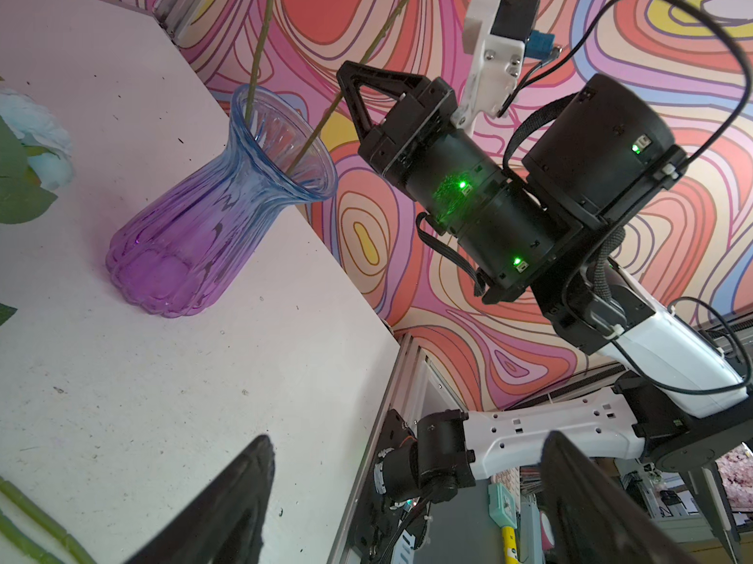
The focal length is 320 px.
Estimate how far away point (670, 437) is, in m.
0.339
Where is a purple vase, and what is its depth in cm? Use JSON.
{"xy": [182, 248], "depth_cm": 28.6}
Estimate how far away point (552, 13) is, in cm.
48.3
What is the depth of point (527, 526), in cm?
72.1
